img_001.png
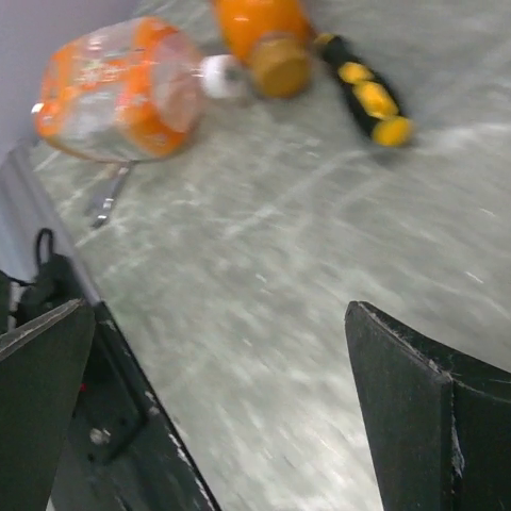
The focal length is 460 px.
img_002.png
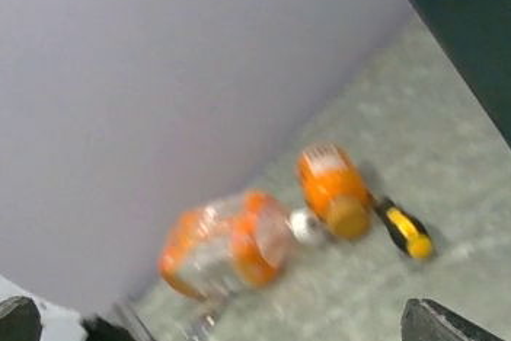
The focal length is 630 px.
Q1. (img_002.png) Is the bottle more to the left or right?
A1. Right.

